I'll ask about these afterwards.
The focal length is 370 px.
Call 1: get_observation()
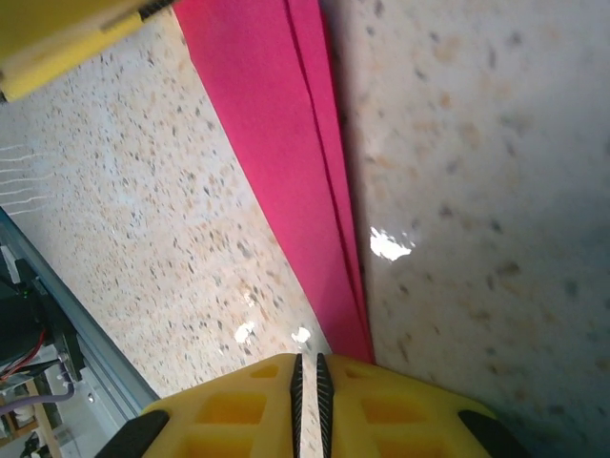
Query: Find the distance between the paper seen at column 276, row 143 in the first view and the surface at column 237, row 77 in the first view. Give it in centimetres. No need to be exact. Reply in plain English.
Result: In the real scene, the paper seen at column 276, row 143 in the first view and the surface at column 237, row 77 in the first view are separated by 2 cm, point to point.
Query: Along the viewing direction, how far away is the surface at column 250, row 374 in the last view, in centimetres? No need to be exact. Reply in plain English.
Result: The distance between the lens and the surface at column 250, row 374 in the last view is 8 cm.
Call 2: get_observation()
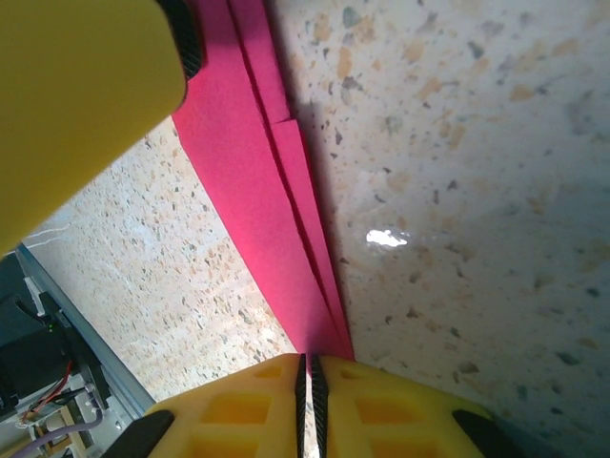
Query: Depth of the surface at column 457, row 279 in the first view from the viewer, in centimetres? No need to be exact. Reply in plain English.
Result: Along the camera's viewing axis, the surface at column 457, row 279 in the first view is 6 cm out.
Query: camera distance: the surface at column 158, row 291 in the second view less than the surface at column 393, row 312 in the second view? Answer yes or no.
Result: no
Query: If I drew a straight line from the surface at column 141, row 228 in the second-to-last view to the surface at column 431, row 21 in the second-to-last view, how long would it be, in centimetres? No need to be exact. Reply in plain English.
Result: A straight line from the surface at column 141, row 228 in the second-to-last view to the surface at column 431, row 21 in the second-to-last view would be 14 cm long.
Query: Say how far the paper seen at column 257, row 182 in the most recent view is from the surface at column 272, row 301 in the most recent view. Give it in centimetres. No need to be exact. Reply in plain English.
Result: As the crow flies, the paper seen at column 257, row 182 in the most recent view to the surface at column 272, row 301 in the most recent view is 3 cm.
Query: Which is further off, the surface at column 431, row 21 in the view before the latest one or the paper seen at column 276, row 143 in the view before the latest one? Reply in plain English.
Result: Between the surface at column 431, row 21 in the view before the latest one and the paper seen at column 276, row 143 in the view before the latest one, the one lying at greater depth is the paper seen at column 276, row 143 in the view before the latest one.
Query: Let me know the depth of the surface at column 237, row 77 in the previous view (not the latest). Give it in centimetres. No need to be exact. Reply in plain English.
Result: The photo places the surface at column 237, row 77 in the previous view (not the latest) at a depth of 8 cm.
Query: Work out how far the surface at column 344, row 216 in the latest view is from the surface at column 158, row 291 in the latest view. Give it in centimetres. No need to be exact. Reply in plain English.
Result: The distance from the surface at column 344, row 216 in the latest view to the surface at column 158, row 291 in the latest view is 12 cm.
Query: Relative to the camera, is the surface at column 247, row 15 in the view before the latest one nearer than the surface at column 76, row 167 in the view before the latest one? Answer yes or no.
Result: yes
